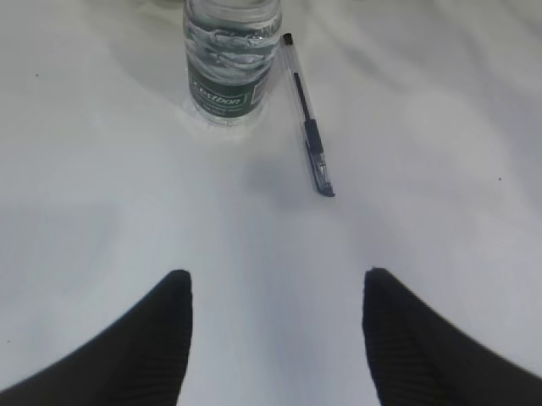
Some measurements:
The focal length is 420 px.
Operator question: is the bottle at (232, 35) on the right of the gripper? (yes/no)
No

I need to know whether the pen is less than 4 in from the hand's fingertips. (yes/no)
No

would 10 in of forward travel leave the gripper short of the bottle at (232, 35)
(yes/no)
No

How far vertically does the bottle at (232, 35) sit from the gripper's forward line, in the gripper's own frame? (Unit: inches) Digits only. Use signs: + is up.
+2.7

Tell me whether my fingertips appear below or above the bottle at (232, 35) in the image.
Below

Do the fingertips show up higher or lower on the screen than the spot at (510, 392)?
Higher

